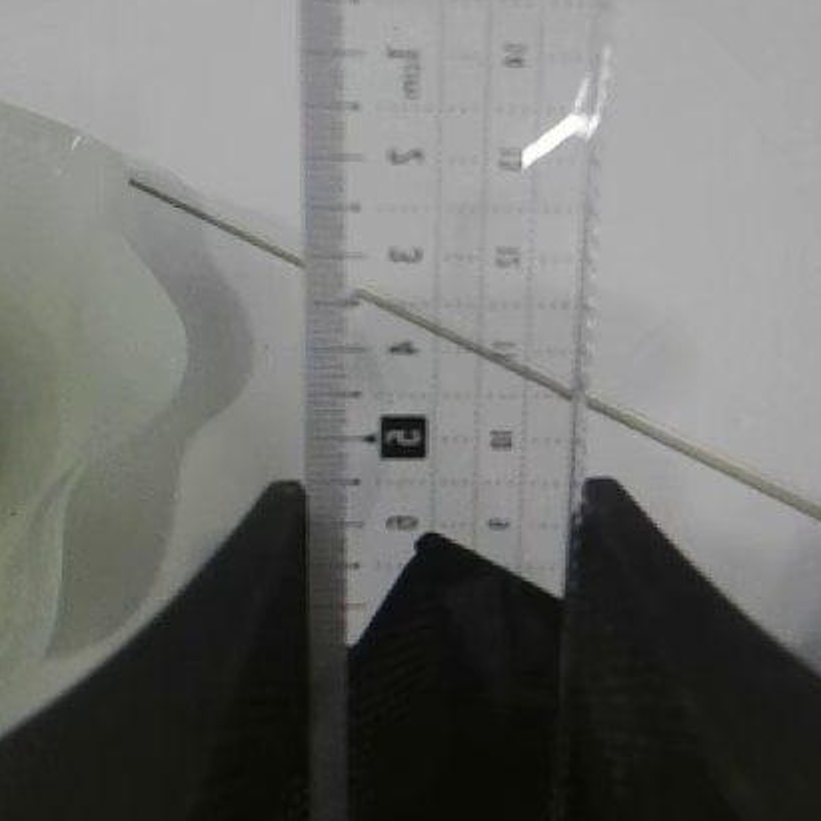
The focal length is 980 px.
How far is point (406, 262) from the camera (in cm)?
10.1
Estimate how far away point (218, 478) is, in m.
0.267
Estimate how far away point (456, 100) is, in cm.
9.8
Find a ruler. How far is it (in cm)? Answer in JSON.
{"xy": [452, 2], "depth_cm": 9.6}
